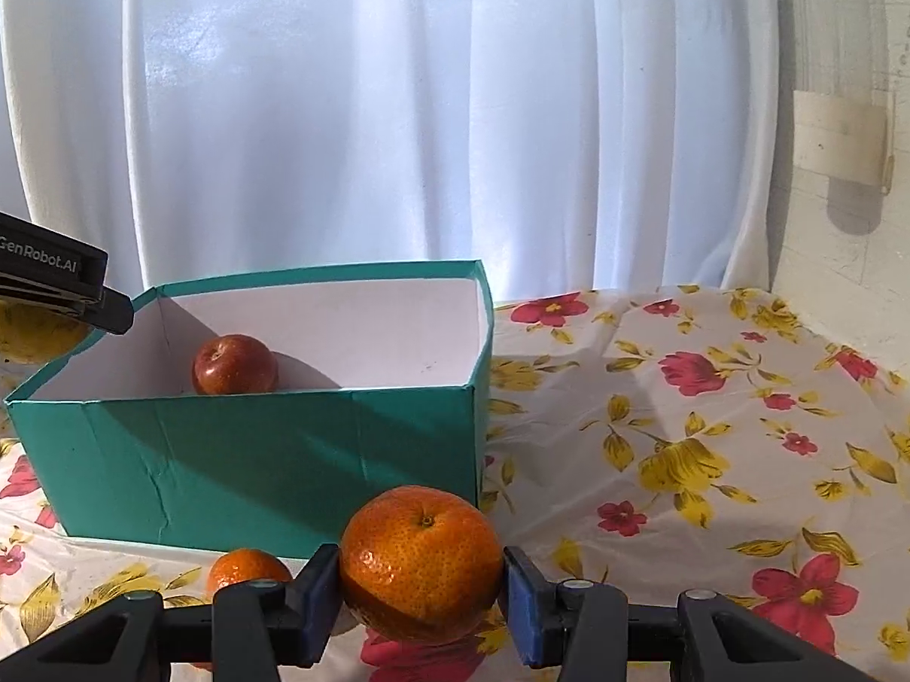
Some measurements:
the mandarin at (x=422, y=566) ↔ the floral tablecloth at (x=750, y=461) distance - 33 centimetres
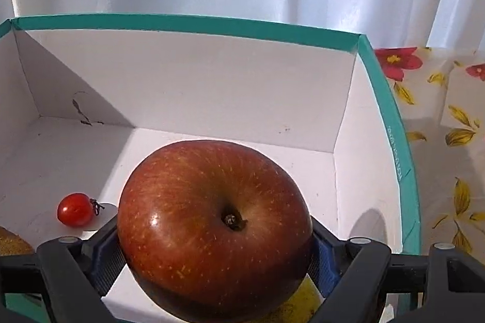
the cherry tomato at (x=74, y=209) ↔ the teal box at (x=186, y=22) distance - 15 centimetres
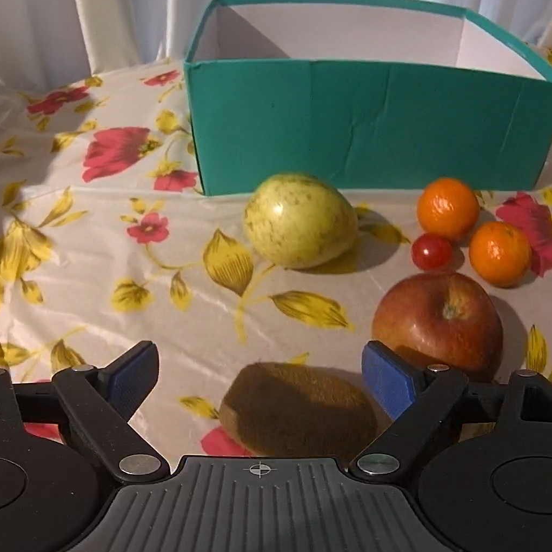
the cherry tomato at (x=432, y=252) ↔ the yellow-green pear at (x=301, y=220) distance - 9 centimetres
